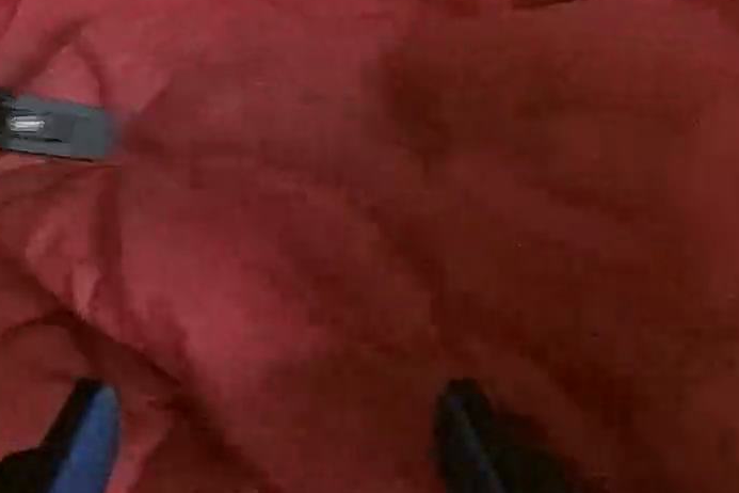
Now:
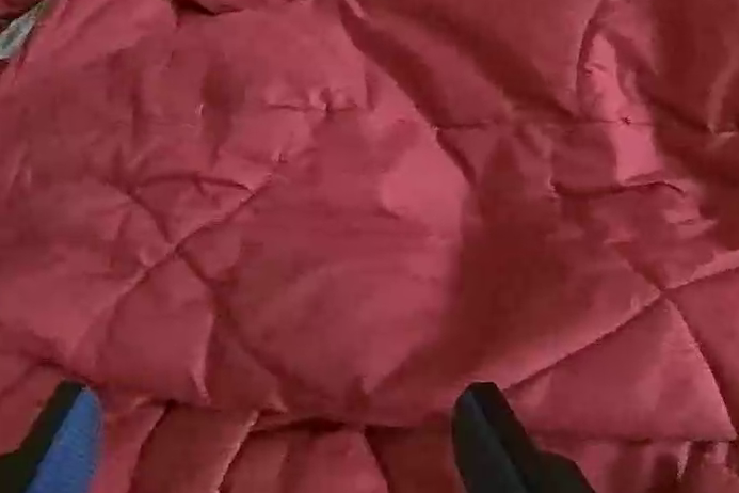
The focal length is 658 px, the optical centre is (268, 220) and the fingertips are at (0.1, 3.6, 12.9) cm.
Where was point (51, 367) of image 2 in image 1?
[53, 321]
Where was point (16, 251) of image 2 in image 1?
[36, 176]
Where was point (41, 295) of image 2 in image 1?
[56, 233]
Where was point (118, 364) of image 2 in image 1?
[138, 339]
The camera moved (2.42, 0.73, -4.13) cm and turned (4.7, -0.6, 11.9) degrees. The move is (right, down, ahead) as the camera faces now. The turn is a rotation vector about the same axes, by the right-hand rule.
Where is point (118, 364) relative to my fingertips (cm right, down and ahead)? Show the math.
Match in image 1: (138, 339)
Lens distortion: small
With the camera's turn undone = (138, 339) rotated by (-4.7, 0.6, -11.9) degrees = (176, 419)
Disparity in x = 176 - 118 = 58 px
Pixels from centre = 176 - 268 = -92 px
Depth = (focal length * move right - pixels from centre * move ahead) / disparity = (658 * 2.42 - (-92) * (-4.13)) / 58 = (1592.36 - 379.96) / 58 = 1212.4 / 58 = 20.9 cm
Right of the camera ≈ -4.9 cm
Down from the camera ≈ 4.7 cm
From the fingertips = (right, down, depth) - fingertips = (-4.9, 4.7, 20.9) - (0.1, 3.6, 12.9) = (-5.0, 1.1, 8.0) cm
Between the fingers? no
